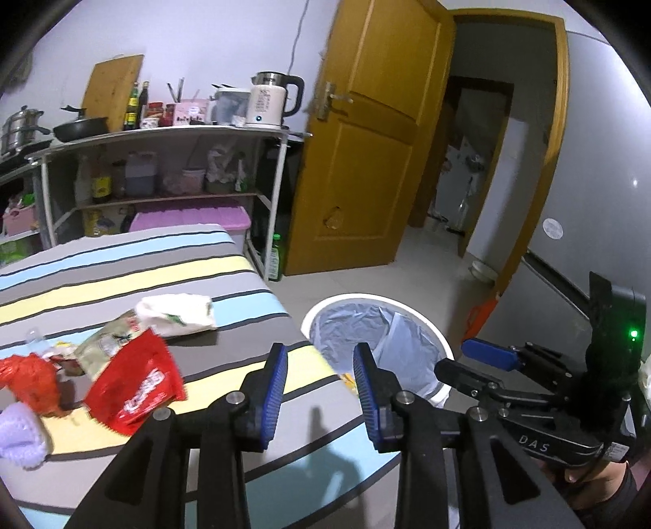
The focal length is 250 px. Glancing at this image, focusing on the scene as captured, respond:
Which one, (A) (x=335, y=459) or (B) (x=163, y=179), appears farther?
(B) (x=163, y=179)

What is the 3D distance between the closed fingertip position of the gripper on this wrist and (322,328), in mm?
295

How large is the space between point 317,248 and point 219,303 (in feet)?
3.441

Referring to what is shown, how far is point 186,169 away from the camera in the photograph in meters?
1.008

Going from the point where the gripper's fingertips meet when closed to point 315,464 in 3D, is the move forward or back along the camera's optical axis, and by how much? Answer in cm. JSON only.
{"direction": "forward", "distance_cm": 2.6}

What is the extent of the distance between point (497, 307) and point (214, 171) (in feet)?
4.072

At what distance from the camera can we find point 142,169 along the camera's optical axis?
82.8 cm

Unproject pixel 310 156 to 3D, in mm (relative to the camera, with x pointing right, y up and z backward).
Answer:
(-53, 557, -993)

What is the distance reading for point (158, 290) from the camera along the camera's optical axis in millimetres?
278

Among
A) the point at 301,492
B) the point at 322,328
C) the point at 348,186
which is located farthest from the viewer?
the point at 348,186

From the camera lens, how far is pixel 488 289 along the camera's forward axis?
182.9 centimetres

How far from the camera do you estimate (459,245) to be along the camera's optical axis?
8.845 feet

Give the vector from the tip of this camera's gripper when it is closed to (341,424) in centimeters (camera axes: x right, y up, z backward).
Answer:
(1.6, -8.7, -6.2)

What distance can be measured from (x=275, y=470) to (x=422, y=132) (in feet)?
5.255

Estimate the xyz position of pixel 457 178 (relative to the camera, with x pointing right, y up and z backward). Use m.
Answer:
(1.877, 1.472, -2.889)

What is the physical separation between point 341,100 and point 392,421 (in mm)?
1178

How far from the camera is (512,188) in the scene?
5.649 ft

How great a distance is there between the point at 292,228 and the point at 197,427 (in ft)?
3.778

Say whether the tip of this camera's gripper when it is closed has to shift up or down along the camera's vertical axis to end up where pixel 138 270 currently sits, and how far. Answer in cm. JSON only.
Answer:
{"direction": "up", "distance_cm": 5.6}

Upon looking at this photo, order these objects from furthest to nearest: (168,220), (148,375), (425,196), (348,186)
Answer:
(425,196), (348,186), (168,220), (148,375)

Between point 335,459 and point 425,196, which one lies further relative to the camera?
point 425,196

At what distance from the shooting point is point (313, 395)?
213 mm

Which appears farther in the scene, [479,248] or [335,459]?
[479,248]

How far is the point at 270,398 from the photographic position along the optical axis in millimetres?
81

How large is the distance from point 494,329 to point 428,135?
4.023ft

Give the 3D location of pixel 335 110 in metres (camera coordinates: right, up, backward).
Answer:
(0.053, 0.761, -0.900)

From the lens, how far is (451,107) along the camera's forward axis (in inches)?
82.84
